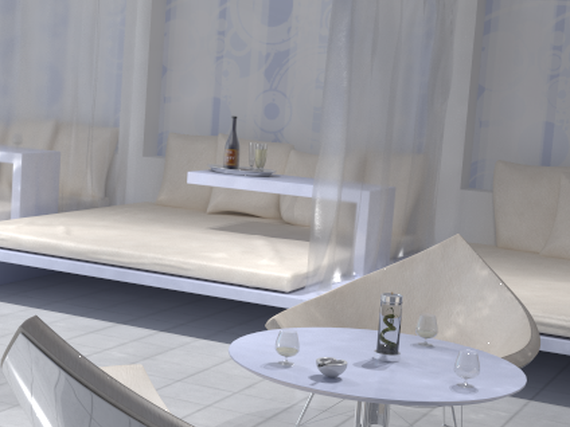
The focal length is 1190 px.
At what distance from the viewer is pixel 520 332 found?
4.23m

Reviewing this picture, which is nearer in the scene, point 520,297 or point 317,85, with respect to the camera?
point 520,297

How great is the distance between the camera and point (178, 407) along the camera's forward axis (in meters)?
4.65

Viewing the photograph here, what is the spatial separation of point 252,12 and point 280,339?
196 inches

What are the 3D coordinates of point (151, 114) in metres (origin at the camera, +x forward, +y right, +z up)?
(8.17, -0.92, 0.68)

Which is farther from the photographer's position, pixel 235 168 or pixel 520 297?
pixel 235 168

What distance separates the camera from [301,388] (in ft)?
10.0

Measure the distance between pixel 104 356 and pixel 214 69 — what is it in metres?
3.19

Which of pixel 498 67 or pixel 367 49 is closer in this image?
pixel 367 49

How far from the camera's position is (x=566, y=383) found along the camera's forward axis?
5.60 m

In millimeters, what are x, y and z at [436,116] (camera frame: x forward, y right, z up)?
(6786, 836, 545)

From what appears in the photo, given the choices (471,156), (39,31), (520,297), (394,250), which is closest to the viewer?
(520,297)

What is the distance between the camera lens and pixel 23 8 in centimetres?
682

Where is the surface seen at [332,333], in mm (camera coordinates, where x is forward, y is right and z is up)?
(3713, 144, -371)

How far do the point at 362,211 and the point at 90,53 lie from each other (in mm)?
2455

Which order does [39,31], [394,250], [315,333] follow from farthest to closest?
1. [39,31]
2. [394,250]
3. [315,333]

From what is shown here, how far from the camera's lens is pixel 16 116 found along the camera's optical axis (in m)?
6.93

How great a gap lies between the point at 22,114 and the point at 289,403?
9.69 ft

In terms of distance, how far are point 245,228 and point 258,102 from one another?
1.23 meters

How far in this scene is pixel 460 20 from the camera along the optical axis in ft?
23.6

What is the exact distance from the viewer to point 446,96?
23.0 ft

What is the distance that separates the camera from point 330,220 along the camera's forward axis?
553 centimetres

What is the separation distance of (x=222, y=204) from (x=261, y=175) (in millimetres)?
1068
